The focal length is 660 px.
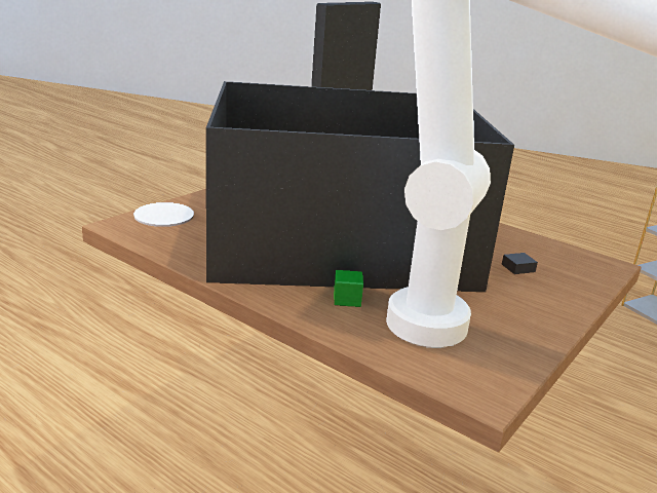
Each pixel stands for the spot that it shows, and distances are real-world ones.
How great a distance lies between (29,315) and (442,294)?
1616 millimetres

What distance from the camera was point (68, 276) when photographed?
7.430 feet

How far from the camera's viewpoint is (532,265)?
102.8 cm

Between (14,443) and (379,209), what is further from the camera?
(14,443)

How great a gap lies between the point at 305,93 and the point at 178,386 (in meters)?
0.970

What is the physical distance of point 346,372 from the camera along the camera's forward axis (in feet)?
2.617

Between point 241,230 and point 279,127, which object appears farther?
point 279,127

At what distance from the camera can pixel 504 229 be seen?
1.189m

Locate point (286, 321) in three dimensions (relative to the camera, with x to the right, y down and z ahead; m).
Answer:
(-0.053, 0.096, 0.846)

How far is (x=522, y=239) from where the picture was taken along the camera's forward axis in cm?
115.2

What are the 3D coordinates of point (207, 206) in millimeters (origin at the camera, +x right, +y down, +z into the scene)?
(-159, -52, 879)

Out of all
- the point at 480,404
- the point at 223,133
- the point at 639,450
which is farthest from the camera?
the point at 639,450

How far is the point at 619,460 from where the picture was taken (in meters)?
1.629

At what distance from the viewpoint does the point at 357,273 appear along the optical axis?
90.4 centimetres

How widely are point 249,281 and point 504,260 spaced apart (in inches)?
15.90

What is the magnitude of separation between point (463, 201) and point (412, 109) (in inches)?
17.69

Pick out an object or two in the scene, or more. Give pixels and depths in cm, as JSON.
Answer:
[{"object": "coaster", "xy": [163, 215], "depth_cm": 112.2}, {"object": "block", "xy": [348, 289], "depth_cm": 88.2}]

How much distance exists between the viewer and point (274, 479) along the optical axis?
1.488 meters
